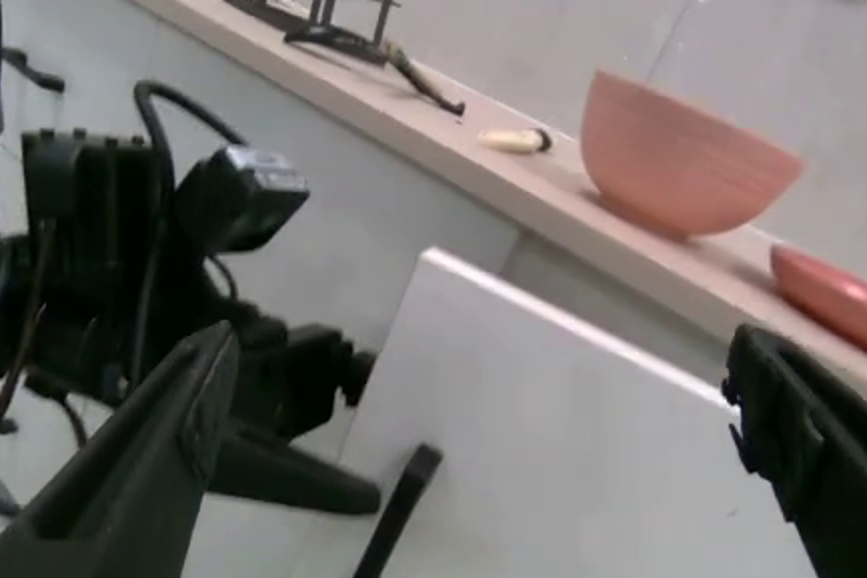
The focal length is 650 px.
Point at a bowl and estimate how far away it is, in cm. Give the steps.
Position in the image: (689, 177)
Edges: (584, 127), (763, 211)
Size in the image = sqrt((763 - 584)^2 + (211 - 127)^2) = 198 px
Actual size ≈ 11.8 cm
Distance from the camera = focal length * actual size / size in the image = 650 * 11.8 / 198 = 38.7 cm
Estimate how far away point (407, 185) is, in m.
0.407
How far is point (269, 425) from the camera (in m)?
0.272
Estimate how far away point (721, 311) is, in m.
0.301
